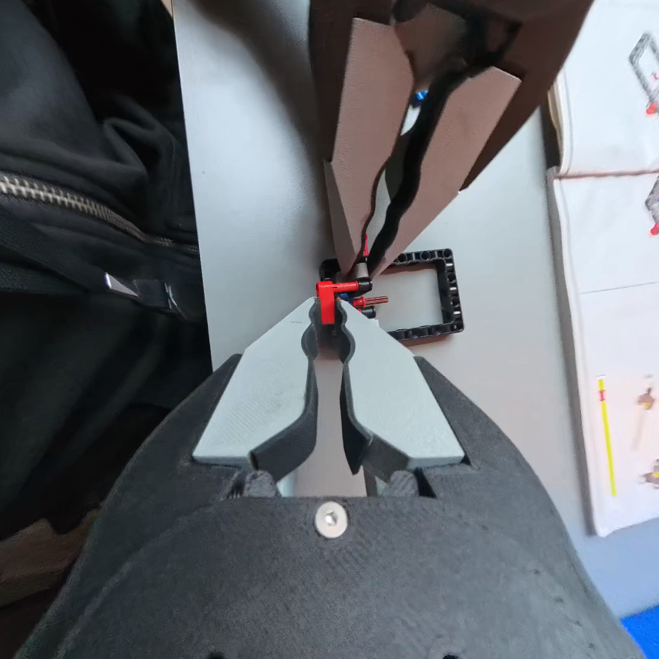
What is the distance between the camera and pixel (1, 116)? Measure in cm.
11.5

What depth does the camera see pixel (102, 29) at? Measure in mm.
147

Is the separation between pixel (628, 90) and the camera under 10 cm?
no

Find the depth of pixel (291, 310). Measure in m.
0.172

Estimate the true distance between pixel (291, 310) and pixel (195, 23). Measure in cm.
17.3

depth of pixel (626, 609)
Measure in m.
0.215

